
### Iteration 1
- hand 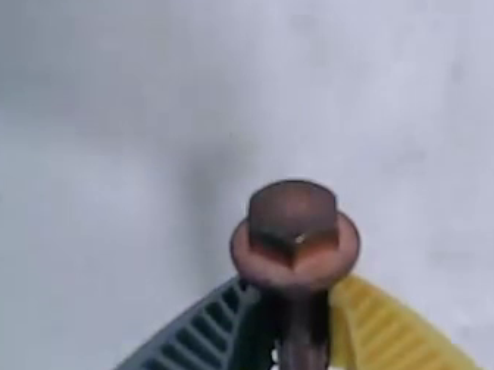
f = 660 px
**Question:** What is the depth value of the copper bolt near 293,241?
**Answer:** 10.3 centimeters

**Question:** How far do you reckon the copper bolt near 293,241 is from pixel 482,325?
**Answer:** 8.7 centimeters

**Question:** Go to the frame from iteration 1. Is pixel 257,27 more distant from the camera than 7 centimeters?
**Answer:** Yes


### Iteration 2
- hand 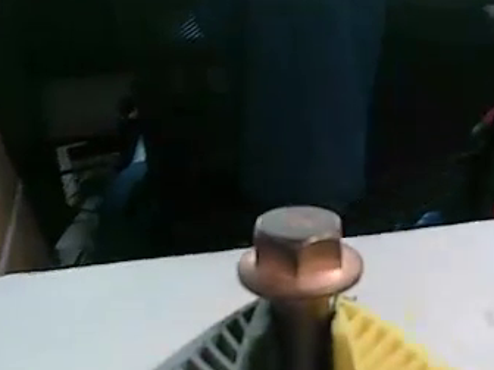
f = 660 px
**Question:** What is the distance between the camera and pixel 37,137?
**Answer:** 178.2 centimeters

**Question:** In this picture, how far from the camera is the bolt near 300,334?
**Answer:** 11.4 centimeters

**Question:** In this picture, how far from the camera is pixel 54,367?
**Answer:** 45.1 centimeters

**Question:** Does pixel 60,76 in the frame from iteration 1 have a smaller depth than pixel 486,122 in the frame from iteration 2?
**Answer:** Yes

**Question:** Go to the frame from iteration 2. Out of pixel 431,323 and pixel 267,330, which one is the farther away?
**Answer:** Pixel 431,323

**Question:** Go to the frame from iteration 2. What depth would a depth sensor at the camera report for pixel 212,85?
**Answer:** 62.9 centimeters

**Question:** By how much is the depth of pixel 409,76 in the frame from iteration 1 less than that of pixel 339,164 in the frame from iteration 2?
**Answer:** 43.9 centimeters

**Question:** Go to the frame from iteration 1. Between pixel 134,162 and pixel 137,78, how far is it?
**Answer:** 2.1 centimeters

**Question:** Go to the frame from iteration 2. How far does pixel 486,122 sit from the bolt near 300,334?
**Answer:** 69.9 centimeters

